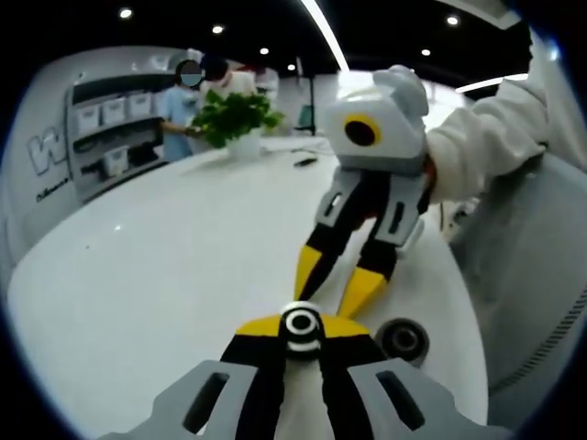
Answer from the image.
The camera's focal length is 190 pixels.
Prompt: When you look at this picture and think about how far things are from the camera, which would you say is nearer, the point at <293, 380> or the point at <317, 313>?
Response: the point at <293, 380>

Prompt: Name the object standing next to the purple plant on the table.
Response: The plant is green, not purple.

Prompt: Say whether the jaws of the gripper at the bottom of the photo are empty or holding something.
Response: Holding something

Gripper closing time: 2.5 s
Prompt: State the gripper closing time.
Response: The gripper closing time is 2.5 s.

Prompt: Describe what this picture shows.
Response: Two grippers with yellow tips work over a white table with small round parts, while a green potted plant, two people and shelves are visible in the background.

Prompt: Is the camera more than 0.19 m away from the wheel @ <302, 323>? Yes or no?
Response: no

